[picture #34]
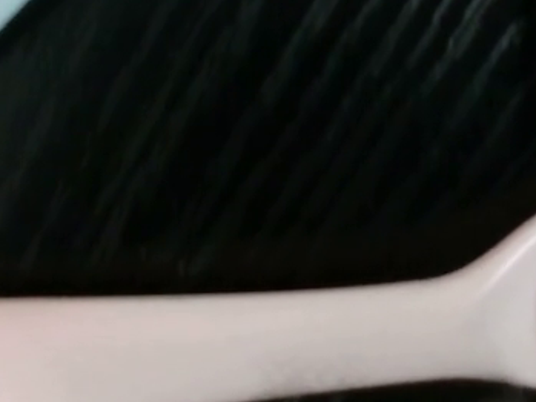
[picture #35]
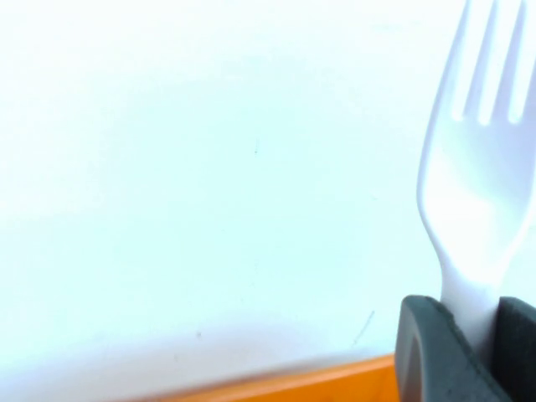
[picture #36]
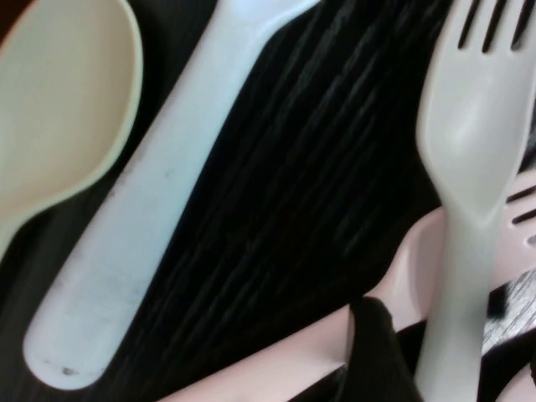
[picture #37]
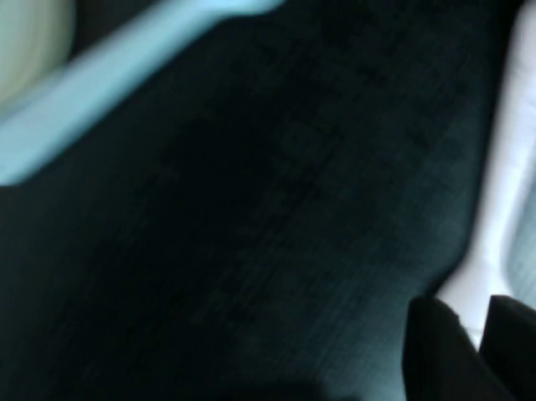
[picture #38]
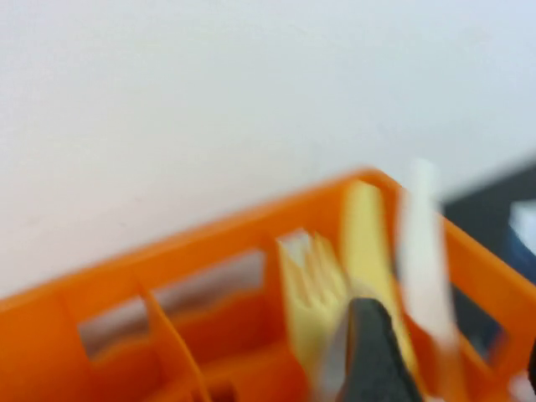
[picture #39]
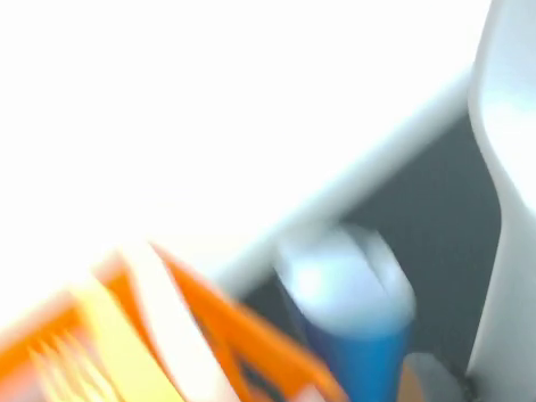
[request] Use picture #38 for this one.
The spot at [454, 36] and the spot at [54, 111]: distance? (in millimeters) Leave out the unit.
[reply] 265
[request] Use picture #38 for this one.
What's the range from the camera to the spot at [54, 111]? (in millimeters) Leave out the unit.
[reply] 241
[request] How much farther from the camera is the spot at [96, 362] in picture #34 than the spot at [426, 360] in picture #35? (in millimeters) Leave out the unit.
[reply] 21
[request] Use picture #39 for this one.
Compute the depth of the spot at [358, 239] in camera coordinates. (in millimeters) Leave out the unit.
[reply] 676
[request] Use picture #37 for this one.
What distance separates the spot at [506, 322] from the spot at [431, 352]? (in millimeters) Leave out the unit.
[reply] 28
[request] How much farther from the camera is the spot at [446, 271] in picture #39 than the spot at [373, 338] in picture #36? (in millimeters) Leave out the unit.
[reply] 551
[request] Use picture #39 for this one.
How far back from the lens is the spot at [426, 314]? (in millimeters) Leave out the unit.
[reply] 605
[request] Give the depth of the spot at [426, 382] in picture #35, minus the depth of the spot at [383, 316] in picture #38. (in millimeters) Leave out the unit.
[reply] -21
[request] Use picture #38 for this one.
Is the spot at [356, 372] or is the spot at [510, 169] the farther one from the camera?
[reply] spot at [510, 169]
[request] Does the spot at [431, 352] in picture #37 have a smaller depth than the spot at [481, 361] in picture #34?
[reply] yes
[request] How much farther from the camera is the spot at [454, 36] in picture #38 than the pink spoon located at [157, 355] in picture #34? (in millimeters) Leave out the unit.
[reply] 247
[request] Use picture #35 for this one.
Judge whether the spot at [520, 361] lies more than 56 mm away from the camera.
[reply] yes
